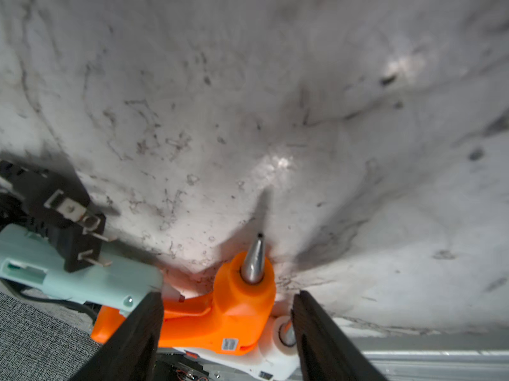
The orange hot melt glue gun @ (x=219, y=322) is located 0.016 m from the end effector's fingertips.
